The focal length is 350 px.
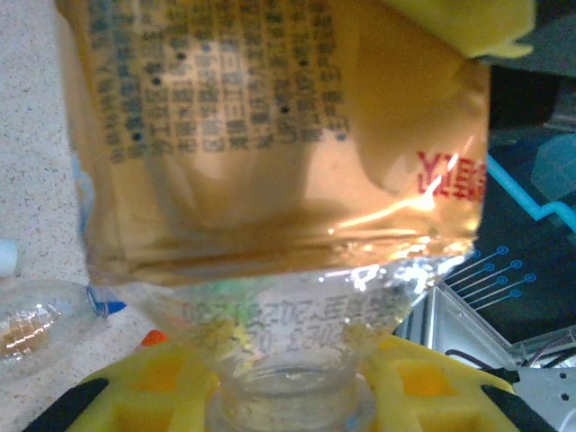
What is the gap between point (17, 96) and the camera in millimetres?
364

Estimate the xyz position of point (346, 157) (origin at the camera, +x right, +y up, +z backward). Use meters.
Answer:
(0.008, 0.008, -0.048)

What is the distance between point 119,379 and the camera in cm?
6.3

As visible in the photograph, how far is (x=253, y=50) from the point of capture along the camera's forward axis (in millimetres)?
43

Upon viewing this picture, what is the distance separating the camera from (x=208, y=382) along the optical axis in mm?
64

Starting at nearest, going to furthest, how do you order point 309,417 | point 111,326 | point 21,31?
point 309,417, point 111,326, point 21,31

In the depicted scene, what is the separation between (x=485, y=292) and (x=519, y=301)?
0.191 ft

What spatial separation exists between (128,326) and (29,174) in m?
0.173

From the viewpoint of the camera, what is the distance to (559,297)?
0.603 metres

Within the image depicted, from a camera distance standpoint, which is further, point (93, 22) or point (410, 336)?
point (410, 336)

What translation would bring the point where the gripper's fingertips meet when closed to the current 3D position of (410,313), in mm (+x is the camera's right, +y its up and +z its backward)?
(198, -125, -473)

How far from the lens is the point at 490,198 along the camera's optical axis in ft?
1.832

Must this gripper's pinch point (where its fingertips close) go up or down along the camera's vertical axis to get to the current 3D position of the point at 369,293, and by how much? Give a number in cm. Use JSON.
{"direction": "up", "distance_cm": 2.2}

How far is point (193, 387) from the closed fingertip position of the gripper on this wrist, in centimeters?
3.6

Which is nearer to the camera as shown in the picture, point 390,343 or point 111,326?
point 390,343

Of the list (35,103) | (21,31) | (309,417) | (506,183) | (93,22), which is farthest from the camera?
(506,183)

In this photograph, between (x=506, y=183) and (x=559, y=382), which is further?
(x=506, y=183)

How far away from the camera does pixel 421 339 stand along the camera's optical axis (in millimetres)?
544

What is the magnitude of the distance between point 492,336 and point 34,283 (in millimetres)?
735

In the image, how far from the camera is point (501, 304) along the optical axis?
655mm

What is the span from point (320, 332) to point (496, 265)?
67.3cm

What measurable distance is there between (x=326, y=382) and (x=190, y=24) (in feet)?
0.194

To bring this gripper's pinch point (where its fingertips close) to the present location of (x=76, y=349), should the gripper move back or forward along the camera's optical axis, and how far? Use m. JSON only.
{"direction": "forward", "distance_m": 0.182}

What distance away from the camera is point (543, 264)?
0.584 m

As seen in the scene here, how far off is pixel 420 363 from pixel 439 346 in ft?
1.878

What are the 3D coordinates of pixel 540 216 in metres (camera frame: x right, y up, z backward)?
(0.392, -0.001, -0.539)

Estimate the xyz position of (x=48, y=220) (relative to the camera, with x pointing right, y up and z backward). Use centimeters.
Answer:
(-21.8, -0.4, -31.5)
